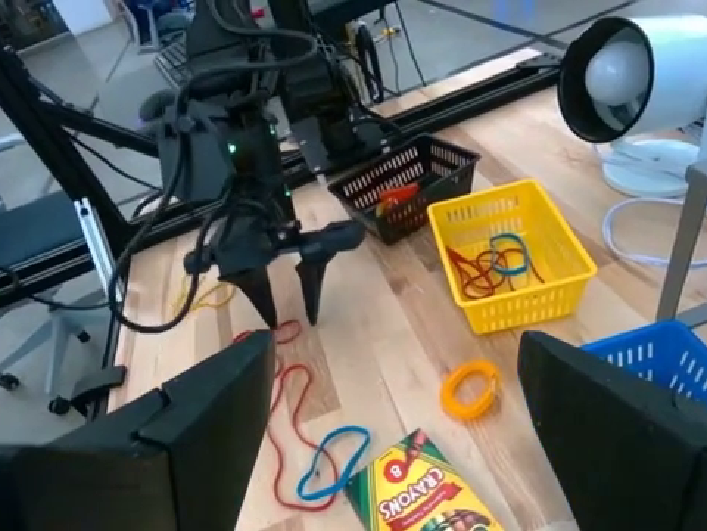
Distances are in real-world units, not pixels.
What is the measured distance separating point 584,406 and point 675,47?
0.45m

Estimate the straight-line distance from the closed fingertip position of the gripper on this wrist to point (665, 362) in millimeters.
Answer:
306

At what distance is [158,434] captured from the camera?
0.198 feet

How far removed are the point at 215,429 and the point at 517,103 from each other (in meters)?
0.78

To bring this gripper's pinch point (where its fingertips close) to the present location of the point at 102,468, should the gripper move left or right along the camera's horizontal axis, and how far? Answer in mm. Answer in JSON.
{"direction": "left", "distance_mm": 35}

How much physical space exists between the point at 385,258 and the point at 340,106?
263 millimetres

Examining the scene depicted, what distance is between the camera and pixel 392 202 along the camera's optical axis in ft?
1.95

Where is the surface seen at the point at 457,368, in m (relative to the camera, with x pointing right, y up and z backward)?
(0.089, -0.088, -0.412)

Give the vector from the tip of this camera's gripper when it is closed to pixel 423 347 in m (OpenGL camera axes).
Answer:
(0.054, -0.056, -0.332)

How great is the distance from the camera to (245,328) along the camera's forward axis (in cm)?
52.9

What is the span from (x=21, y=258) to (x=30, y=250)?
1.62 inches

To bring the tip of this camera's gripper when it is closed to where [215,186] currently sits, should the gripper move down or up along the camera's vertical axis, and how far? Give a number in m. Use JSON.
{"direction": "up", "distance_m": 0.081}

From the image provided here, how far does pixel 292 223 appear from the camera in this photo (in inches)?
18.38

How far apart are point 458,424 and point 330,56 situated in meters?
0.50

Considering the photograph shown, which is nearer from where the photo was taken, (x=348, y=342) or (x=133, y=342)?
(x=348, y=342)

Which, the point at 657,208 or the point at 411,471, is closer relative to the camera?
the point at 411,471

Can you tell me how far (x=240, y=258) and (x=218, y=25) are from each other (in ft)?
0.67

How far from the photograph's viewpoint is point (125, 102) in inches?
47.31

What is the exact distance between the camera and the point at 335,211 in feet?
2.16

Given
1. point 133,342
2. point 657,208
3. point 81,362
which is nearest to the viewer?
point 657,208

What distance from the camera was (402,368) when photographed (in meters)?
0.43

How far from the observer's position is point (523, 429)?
1.170 feet

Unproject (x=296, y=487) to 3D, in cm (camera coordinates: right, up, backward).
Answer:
(-4.4, -17.3, -37.2)

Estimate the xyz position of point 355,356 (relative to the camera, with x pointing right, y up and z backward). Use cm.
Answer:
(0.2, -8.6, -45.6)

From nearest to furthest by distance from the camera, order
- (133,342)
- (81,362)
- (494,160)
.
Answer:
(133,342)
(494,160)
(81,362)

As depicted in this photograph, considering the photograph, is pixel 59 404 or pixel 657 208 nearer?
pixel 657 208

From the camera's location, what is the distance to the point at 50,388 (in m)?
1.80
